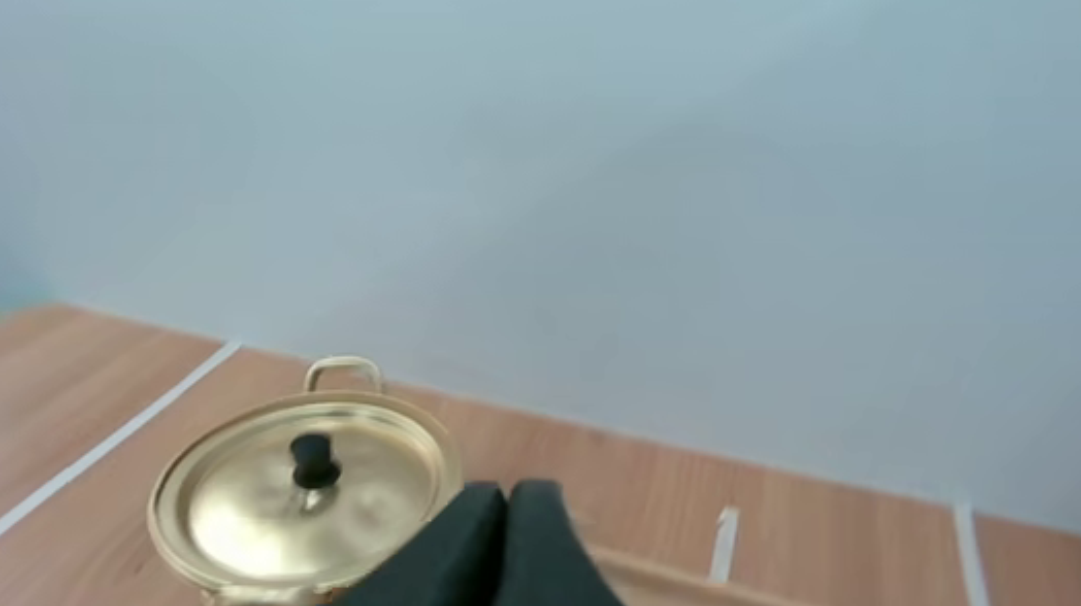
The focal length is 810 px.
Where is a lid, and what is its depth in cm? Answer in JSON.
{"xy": [304, 491], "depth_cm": 44.7}
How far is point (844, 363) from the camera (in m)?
0.560
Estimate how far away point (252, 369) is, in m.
0.679
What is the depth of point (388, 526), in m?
0.437
